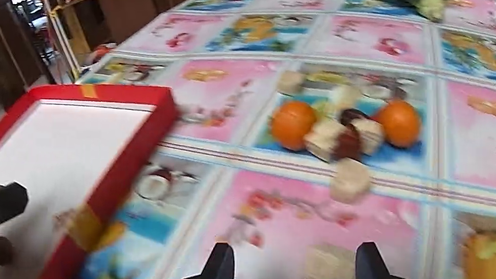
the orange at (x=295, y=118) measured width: 27 millimetres
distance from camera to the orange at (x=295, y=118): 202 millimetres
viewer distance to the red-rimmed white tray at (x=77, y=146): 247 millimetres
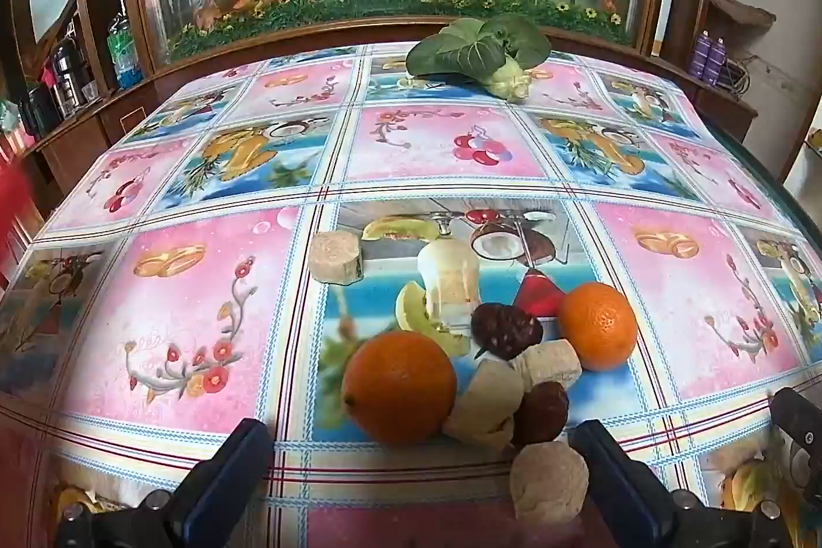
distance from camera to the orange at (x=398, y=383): 92 millimetres
